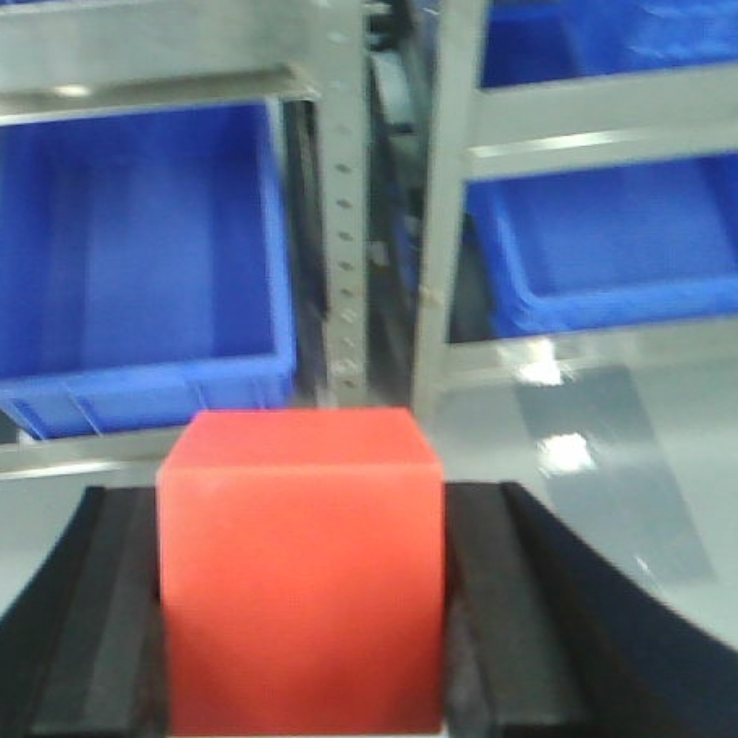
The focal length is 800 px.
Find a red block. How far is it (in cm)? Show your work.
Pixel: (303, 518)
Endpoints: (161, 574), (443, 570)
Apparent size = √((443 - 161)² + (574 - 570)²) = 282 px
Actual size ≈ 3.3 cm
Distance from the camera = focal length × actual size / apparent size = 800 × 3.3 / 282 = 9.4 cm
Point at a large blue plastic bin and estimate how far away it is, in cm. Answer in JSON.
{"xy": [674, 240], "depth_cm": 111.9}
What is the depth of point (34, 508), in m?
1.053
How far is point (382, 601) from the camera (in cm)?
9.4
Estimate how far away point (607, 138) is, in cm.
71.7
